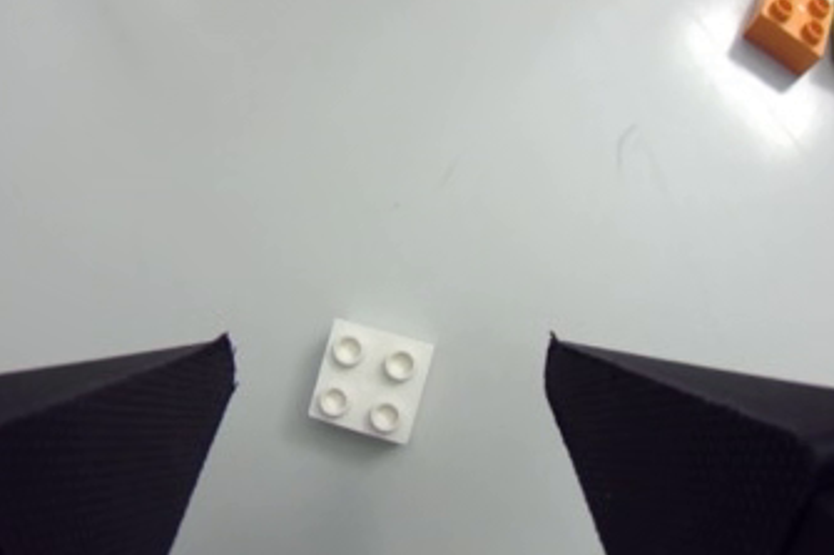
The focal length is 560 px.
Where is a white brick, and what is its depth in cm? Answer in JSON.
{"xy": [372, 382], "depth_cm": 16.5}
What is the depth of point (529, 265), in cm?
18.3
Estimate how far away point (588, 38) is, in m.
0.199
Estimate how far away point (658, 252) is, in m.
0.178
